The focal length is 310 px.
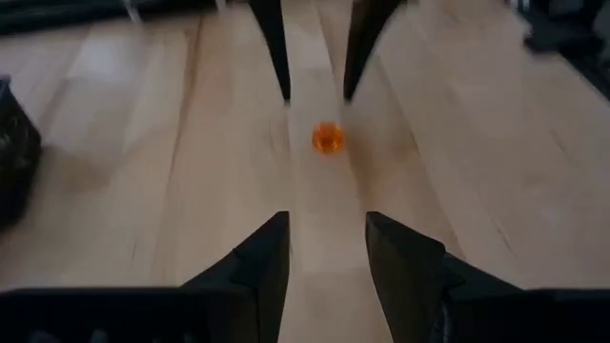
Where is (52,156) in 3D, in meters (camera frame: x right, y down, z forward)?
(-0.220, -0.016, 0.264)

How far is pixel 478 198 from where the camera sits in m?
0.197

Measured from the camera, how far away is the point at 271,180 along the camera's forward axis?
224 millimetres

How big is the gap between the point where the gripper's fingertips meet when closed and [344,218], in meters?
0.092

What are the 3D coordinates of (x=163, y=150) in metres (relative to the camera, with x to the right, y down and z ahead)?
(-0.119, -0.020, 0.254)

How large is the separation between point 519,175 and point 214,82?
264 millimetres

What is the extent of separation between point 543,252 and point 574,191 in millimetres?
52

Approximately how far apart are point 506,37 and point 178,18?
0.364 m

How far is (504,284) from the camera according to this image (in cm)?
6.2

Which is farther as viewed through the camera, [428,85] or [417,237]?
[428,85]

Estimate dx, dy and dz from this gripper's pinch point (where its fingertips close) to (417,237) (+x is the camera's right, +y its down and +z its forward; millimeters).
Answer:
(20, -2, -25)

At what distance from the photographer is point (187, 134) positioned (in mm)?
261

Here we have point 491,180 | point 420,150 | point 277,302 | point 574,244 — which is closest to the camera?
point 277,302

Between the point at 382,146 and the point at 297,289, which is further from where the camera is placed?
the point at 382,146

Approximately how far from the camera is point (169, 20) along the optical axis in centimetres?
37.7

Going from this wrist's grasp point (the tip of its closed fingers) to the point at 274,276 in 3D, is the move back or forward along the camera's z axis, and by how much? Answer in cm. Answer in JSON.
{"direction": "back", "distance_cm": 3.9}

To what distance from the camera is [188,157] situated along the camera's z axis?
24.6 centimetres

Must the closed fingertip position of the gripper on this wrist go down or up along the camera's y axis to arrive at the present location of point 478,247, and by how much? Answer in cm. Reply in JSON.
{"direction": "down", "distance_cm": 2.3}

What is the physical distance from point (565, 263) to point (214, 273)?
0.195 m

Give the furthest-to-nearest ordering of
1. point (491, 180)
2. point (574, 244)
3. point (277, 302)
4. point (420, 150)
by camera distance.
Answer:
point (420, 150)
point (491, 180)
point (574, 244)
point (277, 302)

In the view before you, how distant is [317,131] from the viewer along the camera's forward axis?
9.60 inches

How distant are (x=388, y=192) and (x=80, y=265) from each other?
0.687 ft

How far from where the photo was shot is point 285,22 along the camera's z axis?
13.56 inches

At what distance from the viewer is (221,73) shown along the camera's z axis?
30.3cm

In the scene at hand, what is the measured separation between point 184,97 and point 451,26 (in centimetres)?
27.2

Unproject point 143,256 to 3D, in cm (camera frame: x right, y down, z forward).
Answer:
(-10.7, 5.3, 20.0)

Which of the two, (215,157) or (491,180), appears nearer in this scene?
(491,180)
